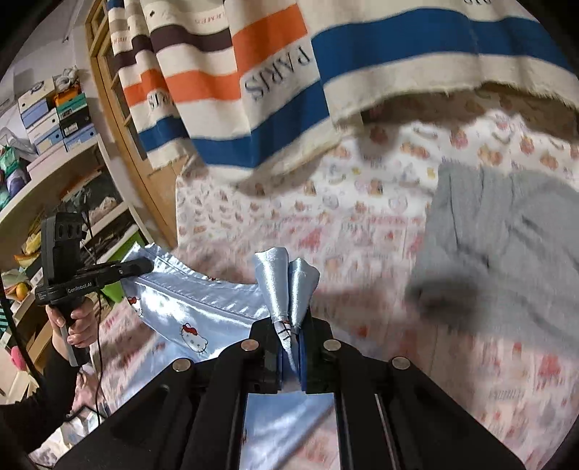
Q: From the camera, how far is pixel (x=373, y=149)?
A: 30.9 cm
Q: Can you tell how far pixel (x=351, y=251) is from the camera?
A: 30.6 cm
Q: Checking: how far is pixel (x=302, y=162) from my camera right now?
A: 36.6 cm
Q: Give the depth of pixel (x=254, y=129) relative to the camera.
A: 30.3 cm
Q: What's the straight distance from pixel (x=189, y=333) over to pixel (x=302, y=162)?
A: 31.4 cm
